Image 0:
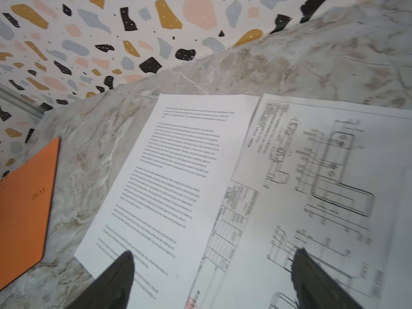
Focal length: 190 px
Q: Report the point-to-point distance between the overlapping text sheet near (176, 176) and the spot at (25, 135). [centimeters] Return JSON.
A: {"value_cm": 72.2}
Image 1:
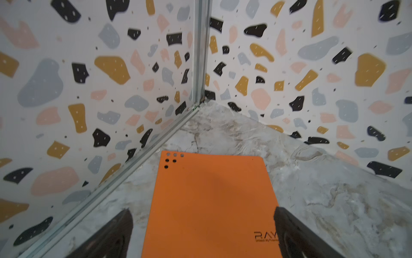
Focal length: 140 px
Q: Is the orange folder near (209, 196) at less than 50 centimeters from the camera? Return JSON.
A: {"value": true}
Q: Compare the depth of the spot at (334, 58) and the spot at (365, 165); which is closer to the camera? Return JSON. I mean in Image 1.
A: {"value": "spot at (334, 58)"}
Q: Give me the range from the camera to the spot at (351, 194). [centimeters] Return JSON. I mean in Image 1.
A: {"value_cm": 30.4}
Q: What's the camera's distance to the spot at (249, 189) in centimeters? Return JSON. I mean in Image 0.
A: {"value_cm": 21.3}
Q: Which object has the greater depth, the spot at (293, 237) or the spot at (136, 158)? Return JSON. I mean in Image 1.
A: {"value": "spot at (136, 158)"}
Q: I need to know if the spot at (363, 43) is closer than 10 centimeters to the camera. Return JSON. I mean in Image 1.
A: {"value": false}
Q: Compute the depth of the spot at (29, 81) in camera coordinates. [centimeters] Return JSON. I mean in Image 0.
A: {"value_cm": 58.2}
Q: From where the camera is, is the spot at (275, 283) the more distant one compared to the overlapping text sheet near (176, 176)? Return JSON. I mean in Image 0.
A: {"value": false}
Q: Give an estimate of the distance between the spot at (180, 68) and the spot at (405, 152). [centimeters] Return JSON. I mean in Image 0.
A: {"value_cm": 36.8}
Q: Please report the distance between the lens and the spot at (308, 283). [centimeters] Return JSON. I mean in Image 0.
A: {"value_cm": 7.6}
